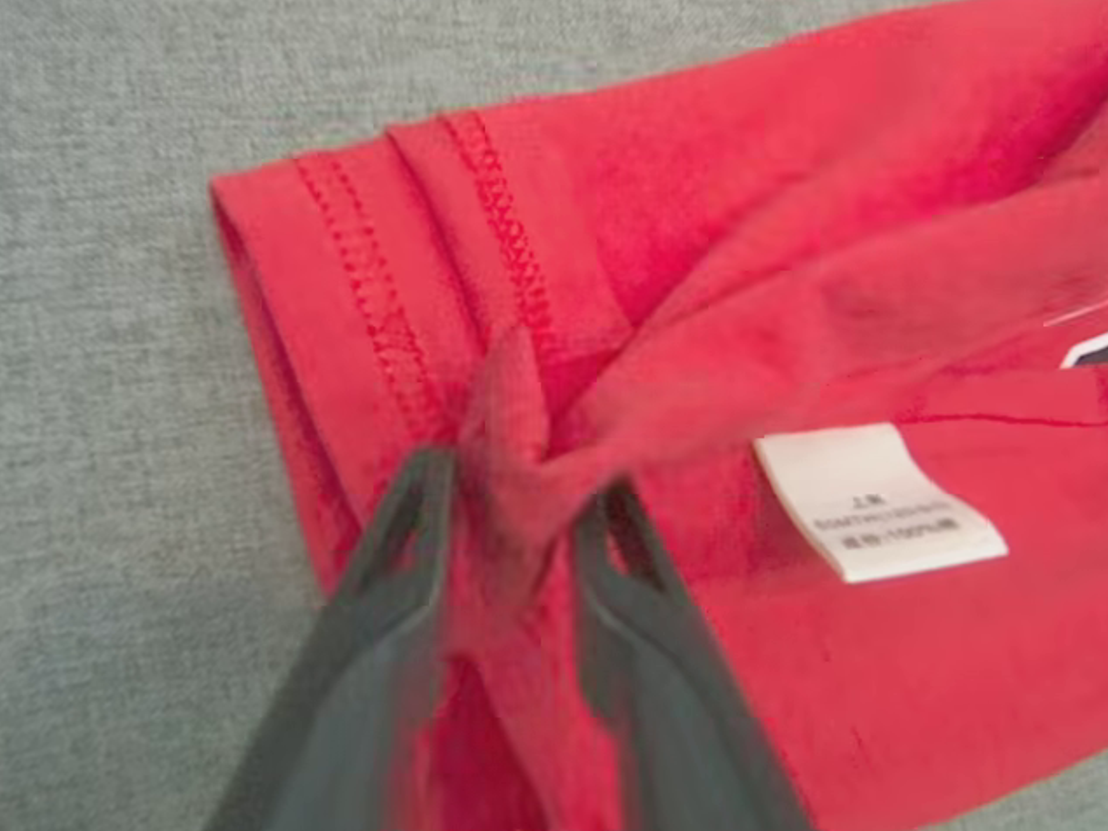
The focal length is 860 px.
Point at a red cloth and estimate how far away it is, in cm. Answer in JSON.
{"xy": [800, 236], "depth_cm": 14.8}
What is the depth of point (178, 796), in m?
0.120
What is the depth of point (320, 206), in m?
0.127
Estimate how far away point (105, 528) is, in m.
0.119
